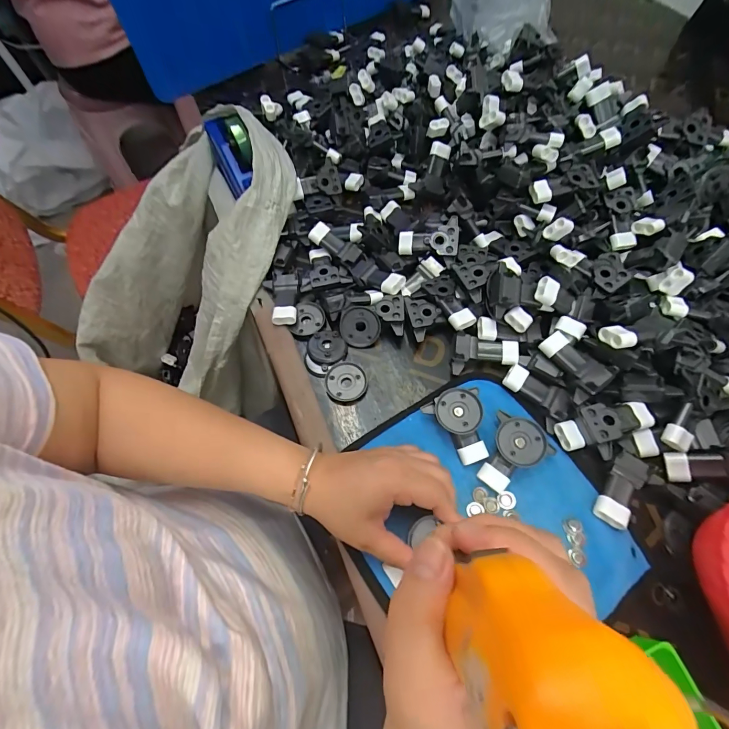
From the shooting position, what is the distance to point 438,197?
1.575 ft

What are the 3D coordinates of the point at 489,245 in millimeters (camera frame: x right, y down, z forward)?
(146, -140, 442)

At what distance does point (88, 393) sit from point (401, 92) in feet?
1.752

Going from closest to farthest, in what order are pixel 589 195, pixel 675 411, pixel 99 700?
pixel 99 700
pixel 675 411
pixel 589 195

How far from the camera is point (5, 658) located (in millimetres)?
151

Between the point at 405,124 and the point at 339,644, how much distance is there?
614 millimetres

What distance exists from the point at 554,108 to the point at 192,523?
592 millimetres

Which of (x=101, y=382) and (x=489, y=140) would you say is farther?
(x=489, y=140)

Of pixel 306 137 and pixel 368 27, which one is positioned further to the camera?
pixel 368 27

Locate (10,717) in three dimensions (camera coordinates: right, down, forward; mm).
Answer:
(-138, 137, 146)

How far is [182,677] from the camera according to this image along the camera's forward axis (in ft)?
0.687

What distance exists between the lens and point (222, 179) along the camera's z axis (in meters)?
0.509

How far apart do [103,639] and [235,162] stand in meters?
0.463

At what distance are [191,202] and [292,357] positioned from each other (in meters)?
0.311

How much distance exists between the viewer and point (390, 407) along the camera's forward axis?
0.376m

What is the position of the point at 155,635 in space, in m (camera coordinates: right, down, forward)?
(-0.112, 0.145, 0.201)

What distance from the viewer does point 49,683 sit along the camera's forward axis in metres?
0.161

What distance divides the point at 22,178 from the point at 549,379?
6.004 ft

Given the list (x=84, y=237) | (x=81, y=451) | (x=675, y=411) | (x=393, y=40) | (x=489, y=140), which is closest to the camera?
(x=81, y=451)

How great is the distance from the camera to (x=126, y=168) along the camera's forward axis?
118.7 centimetres

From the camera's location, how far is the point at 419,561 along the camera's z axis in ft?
0.446

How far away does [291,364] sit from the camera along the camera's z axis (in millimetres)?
399

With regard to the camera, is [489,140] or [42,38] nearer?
[489,140]
